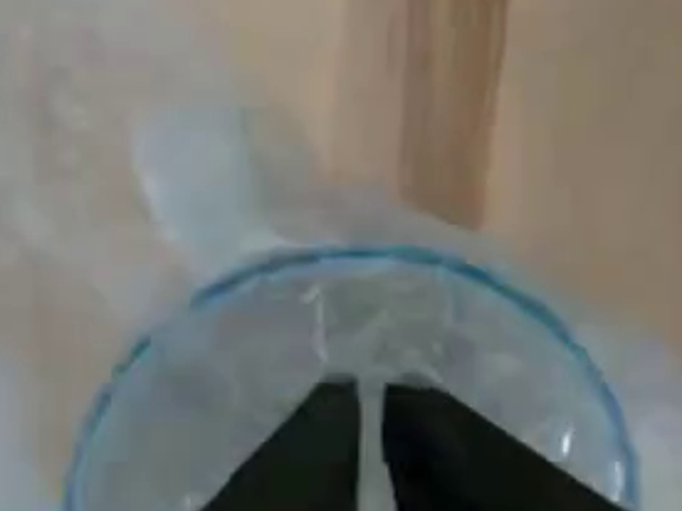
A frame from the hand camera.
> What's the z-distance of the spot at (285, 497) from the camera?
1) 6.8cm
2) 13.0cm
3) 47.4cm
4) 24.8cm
1)
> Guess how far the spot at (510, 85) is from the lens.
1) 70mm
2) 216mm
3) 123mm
2)
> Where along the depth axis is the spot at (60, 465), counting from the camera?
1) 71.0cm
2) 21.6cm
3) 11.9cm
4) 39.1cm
2)
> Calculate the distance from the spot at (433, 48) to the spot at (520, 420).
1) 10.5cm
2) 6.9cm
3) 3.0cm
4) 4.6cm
1)
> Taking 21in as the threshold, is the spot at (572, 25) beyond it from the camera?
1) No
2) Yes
1)
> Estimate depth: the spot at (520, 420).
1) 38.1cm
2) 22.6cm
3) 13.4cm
2)
